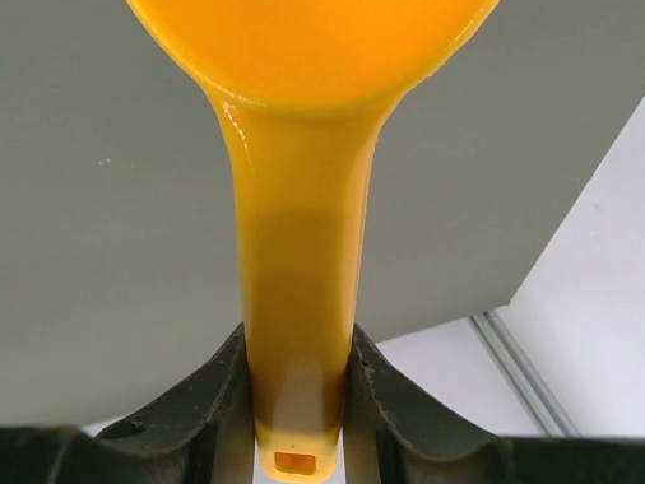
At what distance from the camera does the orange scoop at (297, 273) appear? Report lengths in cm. 10 cm.
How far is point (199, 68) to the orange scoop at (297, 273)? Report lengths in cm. 4 cm.
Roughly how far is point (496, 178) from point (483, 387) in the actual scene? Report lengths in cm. 33 cm.
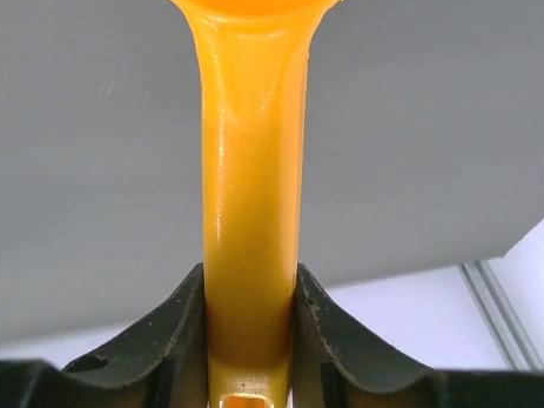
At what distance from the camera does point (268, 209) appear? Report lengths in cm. 10 cm.
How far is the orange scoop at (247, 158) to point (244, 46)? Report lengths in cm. 2 cm.
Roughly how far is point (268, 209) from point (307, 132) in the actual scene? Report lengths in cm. 23 cm.
